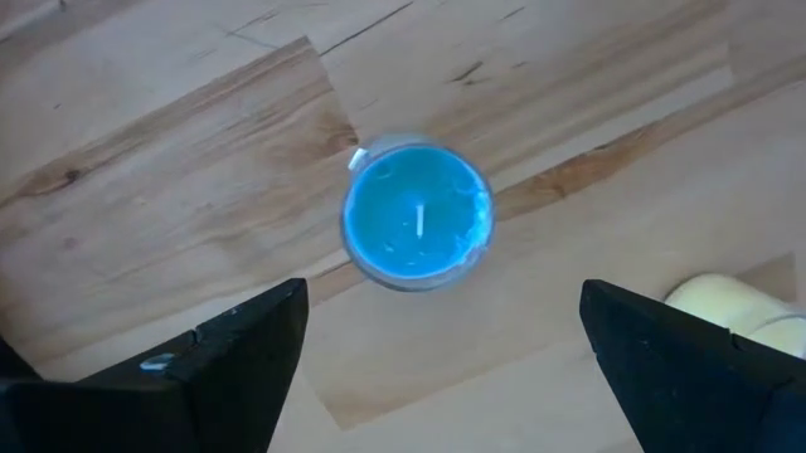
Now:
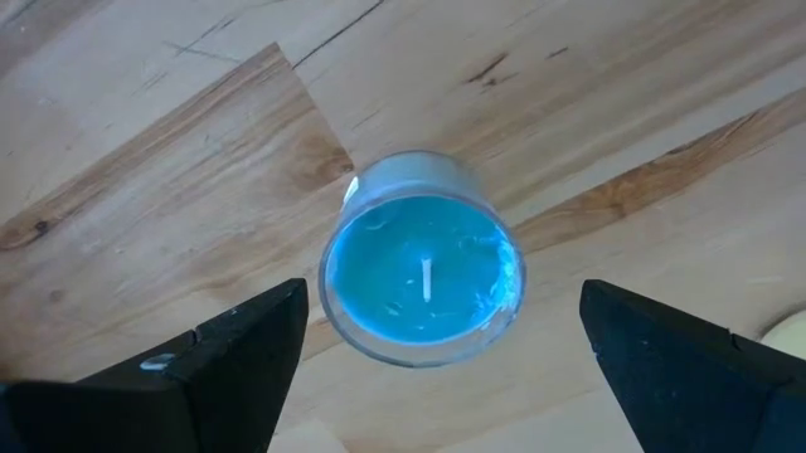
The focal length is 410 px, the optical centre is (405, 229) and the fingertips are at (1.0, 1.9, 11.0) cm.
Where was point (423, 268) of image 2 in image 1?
[417, 212]
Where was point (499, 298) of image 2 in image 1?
[473, 239]
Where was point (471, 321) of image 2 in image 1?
[450, 259]
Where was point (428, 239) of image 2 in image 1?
[423, 188]
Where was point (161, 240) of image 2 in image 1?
[183, 194]
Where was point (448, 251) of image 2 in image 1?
[438, 198]
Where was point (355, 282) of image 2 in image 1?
[365, 221]
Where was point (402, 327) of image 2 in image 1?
[398, 262]
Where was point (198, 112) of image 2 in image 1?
[237, 84]
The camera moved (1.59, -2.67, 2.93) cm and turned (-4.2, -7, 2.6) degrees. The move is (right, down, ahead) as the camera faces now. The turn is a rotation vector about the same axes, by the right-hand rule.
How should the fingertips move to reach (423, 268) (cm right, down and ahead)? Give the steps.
In image 1: (417, 212)
Lens distortion: small
Corrected for the turn = (417, 212) rotated by (4.2, 7, -2.6) degrees = (466, 180)
Disparity in y = 180 - 268 = -88 px
Pixels from centre = 180 - 229 = -49 px
Depth = (focal length × move down - pixels from centre × move ahead) / disparity = (410 × (-2.67) - (-49) × 2.93) / (-88) = (-1094.7 - (-143.57)) / (-88) = -951.13 / (-88) = 10.8 cm
Right of the camera = (x - centre x) × depth / focal length = (423 - 405) × 10.8 / 410 = 0.5 cm
Down from the camera = (y - centre y) × depth / focal length = (268 - 229) × 10.8 / 410 = 1.0 cm
From the fingertips = (right, down, depth) - fingertips = (0.5, 1.0, 10.8) - (1.0, 1.9, 11.0) = (-0.5, -0.9, -0.2) cm
Between the fingers? yes
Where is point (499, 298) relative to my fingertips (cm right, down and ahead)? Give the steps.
In image 1: (473, 239)
Lens distortion: small
Corrected for the turn = (473, 239) rotated by (4.2, 7, -2.6) degrees = (526, 204)
Disparity in y = 204 - 298 = -94 px
Pixels from centre = 204 - 229 = -25 px
Depth = (focal length × move down - pixels from centre × move ahead) / disparity = (410 × (-2.67) - (-25) × 2.93) / (-94) = (-1094.7 - (-73.25)) / (-94) = -1021.45 / (-94) = 10.9 cm
Right of the camera = (x - centre x) × depth / focal length = (499 - 405) × 10.9 / 410 = 2.5 cm
Down from the camera = (y - centre y) × depth / focal length = (298 - 229) × 10.9 / 410 = 1.8 cm
From the fingertips = (right, down, depth) - fingertips = (2.5, 1.8, 10.9) - (1.0, 1.9, 11.0) = (1.5, -0.1, -0.1) cm
Between the fingers? yes
